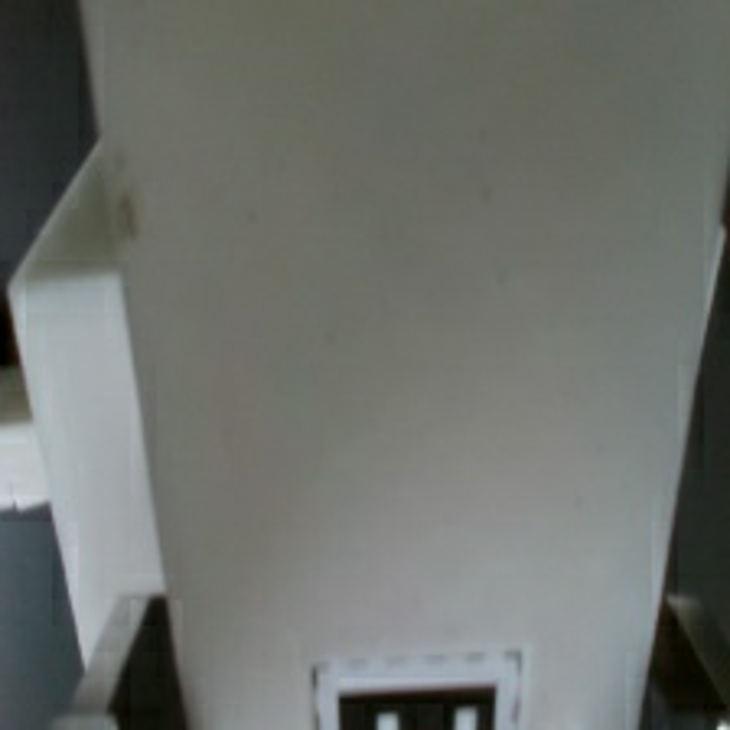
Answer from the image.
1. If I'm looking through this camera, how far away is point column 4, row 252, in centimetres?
20.8 cm
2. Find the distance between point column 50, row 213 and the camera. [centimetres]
20.7 cm
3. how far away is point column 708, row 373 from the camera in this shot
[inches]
10.6 in
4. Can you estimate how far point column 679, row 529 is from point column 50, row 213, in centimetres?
33.0 cm
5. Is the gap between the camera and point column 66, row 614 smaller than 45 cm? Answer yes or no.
yes
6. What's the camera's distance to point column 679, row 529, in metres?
0.296 m
